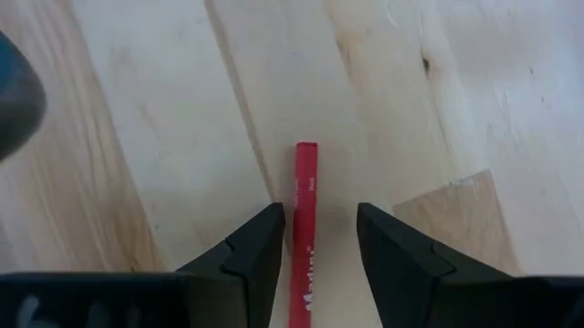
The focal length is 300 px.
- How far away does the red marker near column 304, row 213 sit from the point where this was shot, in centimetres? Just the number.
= 9
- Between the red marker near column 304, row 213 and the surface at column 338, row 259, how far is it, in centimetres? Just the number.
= 2
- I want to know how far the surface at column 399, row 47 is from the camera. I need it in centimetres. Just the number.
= 10
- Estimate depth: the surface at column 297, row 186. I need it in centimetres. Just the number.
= 9
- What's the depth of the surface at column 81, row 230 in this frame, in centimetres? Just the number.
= 9
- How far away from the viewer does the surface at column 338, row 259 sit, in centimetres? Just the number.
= 10
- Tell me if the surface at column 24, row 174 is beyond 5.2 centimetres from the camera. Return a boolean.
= true
